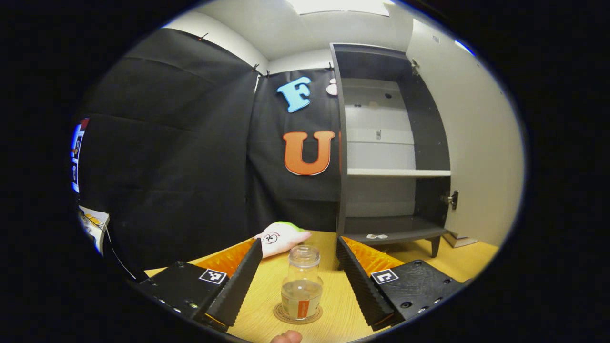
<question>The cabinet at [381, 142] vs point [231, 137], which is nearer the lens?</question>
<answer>That's the cabinet at [381, 142].</answer>
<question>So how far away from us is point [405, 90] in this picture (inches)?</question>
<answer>About 20.6 inches from the camera.</answer>
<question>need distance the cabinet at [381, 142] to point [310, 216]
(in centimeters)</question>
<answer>About 55.7 centimeters, straight-line.</answer>
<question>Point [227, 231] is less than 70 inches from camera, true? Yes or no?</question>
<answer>Yes</answer>
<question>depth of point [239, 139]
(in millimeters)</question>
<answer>Around 855 millimeters.</answer>
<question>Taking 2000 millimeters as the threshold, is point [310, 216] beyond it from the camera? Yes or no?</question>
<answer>No</answer>
